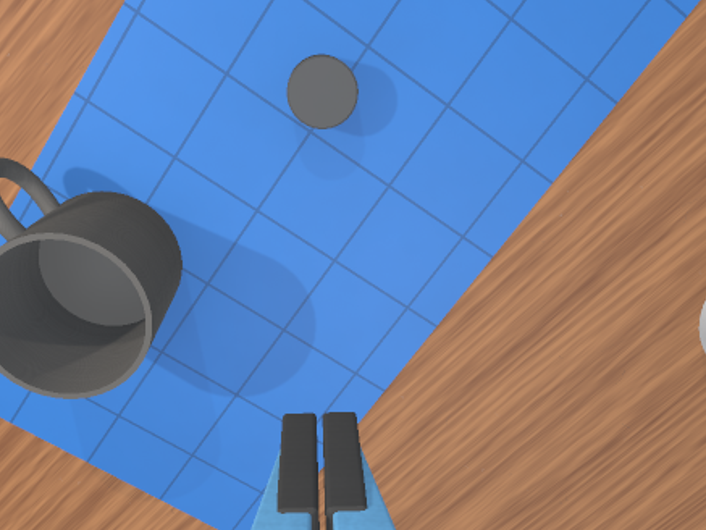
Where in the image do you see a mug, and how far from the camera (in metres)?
(70, 290), 0.373 metres

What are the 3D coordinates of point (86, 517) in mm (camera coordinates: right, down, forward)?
(-181, 172, 433)

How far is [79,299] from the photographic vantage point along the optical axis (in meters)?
0.375

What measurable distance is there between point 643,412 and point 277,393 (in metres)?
0.241

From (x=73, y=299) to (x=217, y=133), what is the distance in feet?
0.430

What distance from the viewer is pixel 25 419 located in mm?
403

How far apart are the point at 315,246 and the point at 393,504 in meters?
0.194

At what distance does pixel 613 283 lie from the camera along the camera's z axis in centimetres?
40.4

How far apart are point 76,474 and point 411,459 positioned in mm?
222

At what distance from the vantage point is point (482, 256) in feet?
1.279

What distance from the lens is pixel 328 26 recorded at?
34.0 centimetres

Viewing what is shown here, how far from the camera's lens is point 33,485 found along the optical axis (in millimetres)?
421

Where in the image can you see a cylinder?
(322, 91)

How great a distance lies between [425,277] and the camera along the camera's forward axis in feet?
1.285

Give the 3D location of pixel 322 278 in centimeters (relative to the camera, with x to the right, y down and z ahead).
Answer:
(-1.8, 0.8, 38.7)

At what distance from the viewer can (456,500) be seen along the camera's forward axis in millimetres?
450
